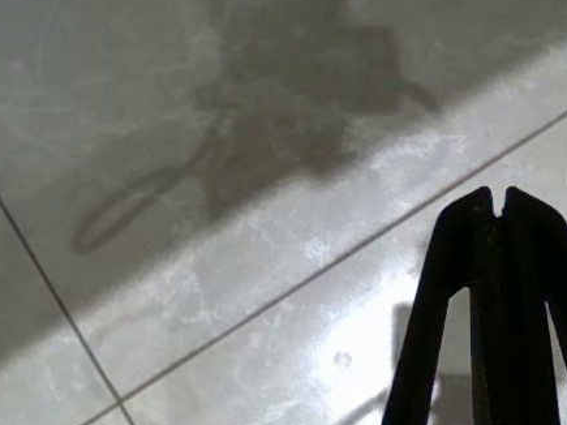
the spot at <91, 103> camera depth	737 mm
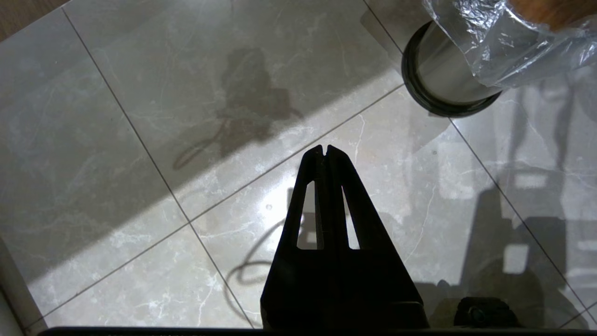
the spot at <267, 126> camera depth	691 mm
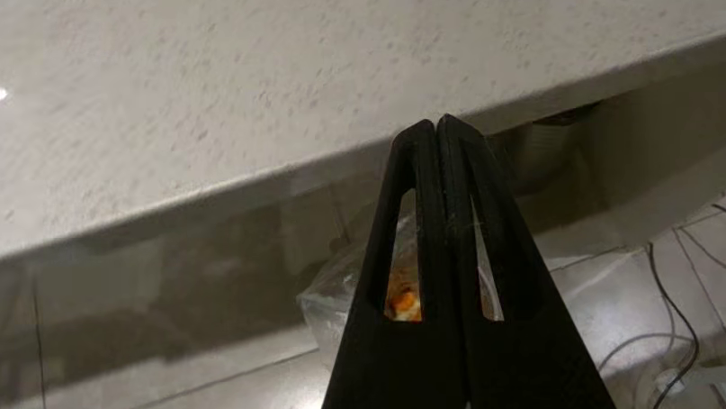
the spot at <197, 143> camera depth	289 mm
